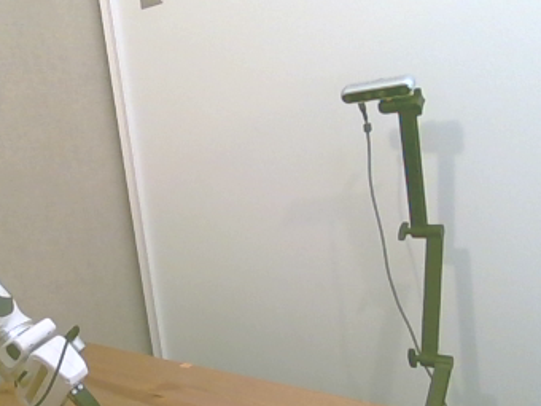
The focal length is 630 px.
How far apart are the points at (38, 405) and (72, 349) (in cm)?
14.0
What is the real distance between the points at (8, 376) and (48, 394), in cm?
6.3
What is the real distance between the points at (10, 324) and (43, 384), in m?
0.10
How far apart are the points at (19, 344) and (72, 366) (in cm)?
8.0
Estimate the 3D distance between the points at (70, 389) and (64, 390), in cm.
0.9
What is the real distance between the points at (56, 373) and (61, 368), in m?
0.02
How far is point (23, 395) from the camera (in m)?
0.98
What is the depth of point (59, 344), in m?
0.87
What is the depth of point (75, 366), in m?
0.85
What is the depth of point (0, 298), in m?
0.85
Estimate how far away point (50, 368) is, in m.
0.87
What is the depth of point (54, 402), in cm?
90.9
